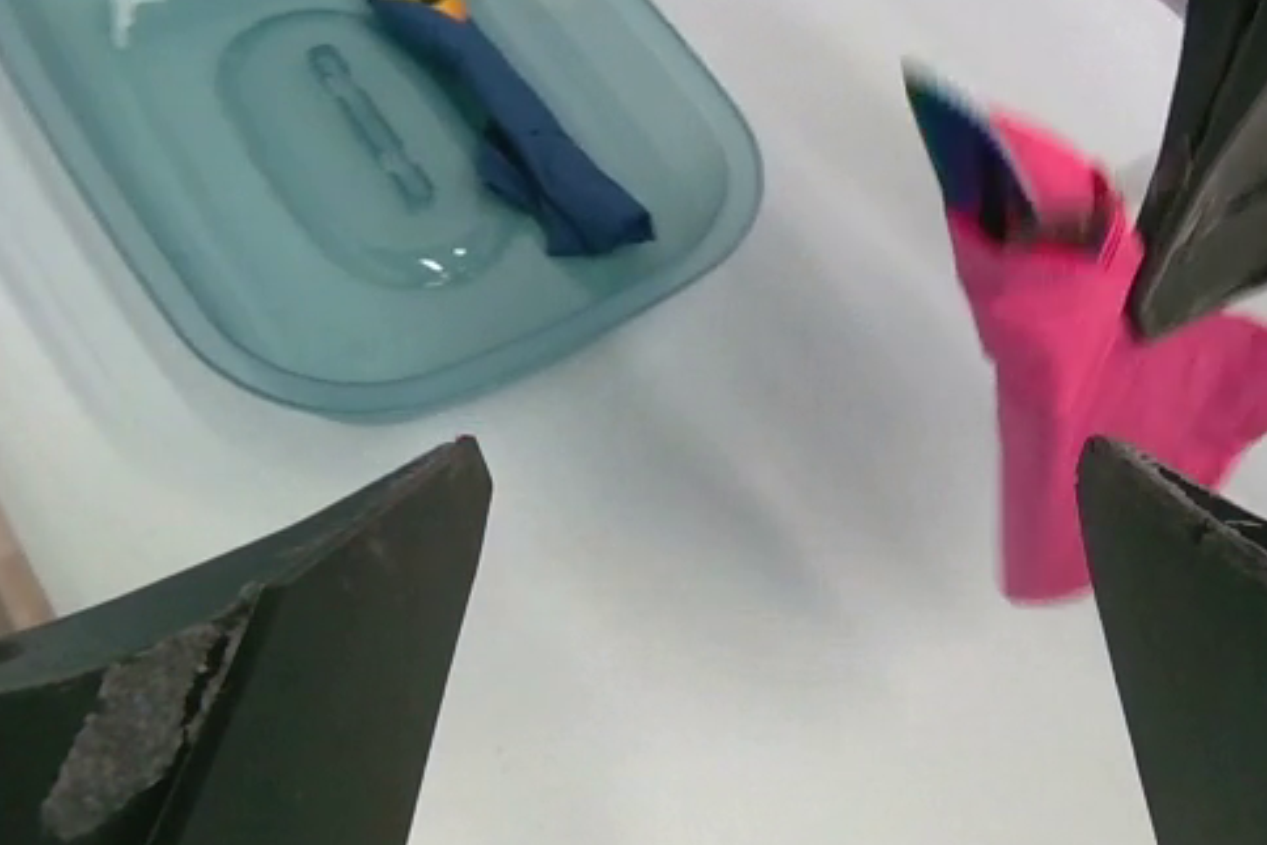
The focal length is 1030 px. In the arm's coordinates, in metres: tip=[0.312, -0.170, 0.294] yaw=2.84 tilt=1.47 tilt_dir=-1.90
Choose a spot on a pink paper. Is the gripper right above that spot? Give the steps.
Pink paper: pixel (1189, 396)
Spot straight below the gripper: (578, 805)
Gap right in the picture ≈ 0.130 m
Gap up in the picture ≈ 0.070 m
Picture right, in the arm's axes = (cos(yaw), sin(yaw)) = (cos(2.84), sin(2.84)) = (-0.955, 0.297)
Picture up, in the arm's axes = (-sin(yaw), cos(yaw)) = (-0.297, -0.955)
Move = gap right × picture right + gap up × picture up = 0.130 × (-0.955, 0.297) + 0.070 × (-0.297, -0.955) = (-0.145, -0.028) m
Goal = tip + move = (0.312, -0.170) + (-0.145, -0.028) = (0.167, -0.198) m
Distance to move = √((-0.145)² + (-0.028)²) = 0.148 m
Lined up (within 0.02 m)? 0.148 ≥ 0.02, so no
